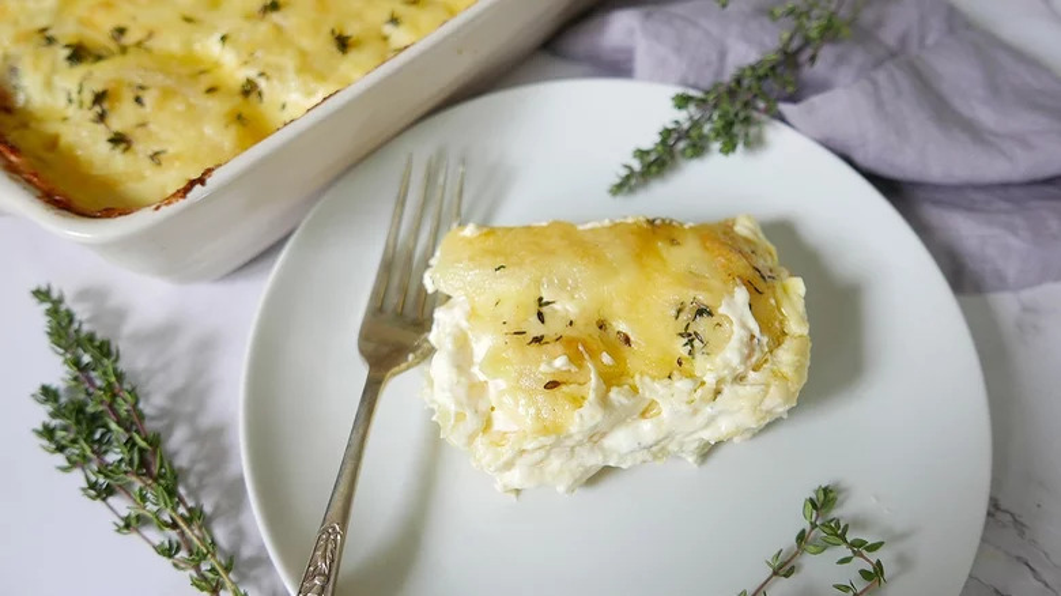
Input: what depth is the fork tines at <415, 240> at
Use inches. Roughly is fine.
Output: 14 inches or so.
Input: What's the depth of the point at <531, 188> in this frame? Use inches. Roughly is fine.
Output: 15 inches from the camera.
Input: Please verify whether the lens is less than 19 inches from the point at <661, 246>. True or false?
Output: True.
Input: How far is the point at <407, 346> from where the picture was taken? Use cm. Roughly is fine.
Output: The point at <407, 346> sits about 34 centimetres away.
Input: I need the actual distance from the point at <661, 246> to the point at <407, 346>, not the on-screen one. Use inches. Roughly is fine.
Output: It's about 3 inches.
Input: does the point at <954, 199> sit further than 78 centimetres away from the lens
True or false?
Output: False.
